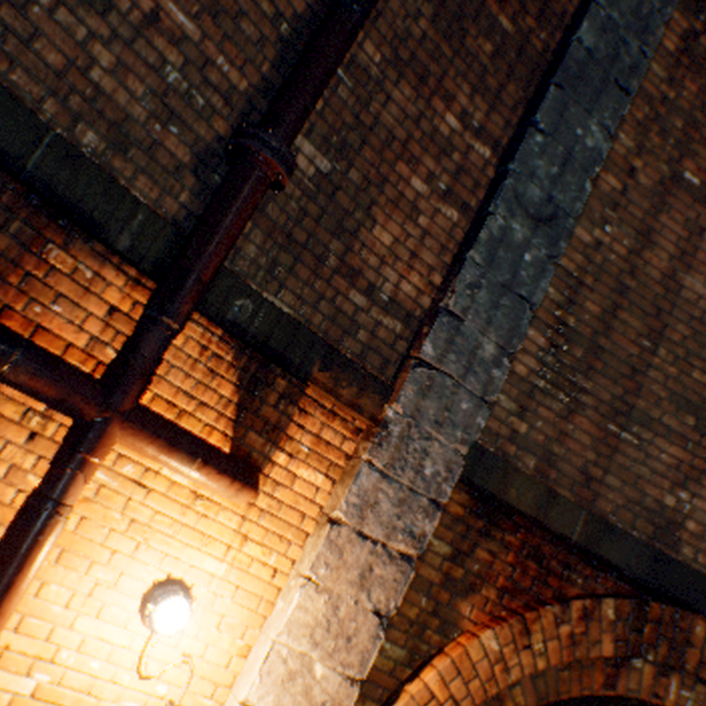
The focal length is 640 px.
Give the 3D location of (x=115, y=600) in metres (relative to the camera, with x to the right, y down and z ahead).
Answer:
(-1.29, 1.33, 3.37)

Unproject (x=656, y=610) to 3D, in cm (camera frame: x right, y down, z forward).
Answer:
(210, 180, 460)

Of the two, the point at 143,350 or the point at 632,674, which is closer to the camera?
the point at 143,350

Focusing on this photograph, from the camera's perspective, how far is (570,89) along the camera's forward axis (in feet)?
15.8

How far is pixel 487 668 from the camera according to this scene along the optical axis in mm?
4242

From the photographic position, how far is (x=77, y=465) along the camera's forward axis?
111 inches

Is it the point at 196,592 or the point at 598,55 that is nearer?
the point at 196,592

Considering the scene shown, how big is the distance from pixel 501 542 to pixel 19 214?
3.62 m

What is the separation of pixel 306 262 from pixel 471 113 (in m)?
1.73

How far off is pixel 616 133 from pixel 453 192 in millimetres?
1663

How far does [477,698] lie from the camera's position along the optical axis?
421 cm

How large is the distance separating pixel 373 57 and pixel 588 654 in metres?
4.22

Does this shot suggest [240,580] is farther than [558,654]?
No

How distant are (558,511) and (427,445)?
46.1 inches

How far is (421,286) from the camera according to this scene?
4.41 metres

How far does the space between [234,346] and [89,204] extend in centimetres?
112

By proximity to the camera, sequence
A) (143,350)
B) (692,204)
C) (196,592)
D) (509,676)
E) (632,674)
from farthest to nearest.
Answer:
(692,204), (632,674), (509,676), (196,592), (143,350)

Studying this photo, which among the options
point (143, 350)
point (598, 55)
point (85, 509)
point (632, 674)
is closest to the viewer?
point (143, 350)

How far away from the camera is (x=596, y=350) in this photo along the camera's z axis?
4.98m

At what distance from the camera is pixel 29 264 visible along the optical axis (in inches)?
117

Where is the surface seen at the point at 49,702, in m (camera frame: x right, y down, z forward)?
(-1.58, 1.81, 3.20)

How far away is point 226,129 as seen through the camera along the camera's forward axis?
11.7ft

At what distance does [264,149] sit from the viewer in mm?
3188
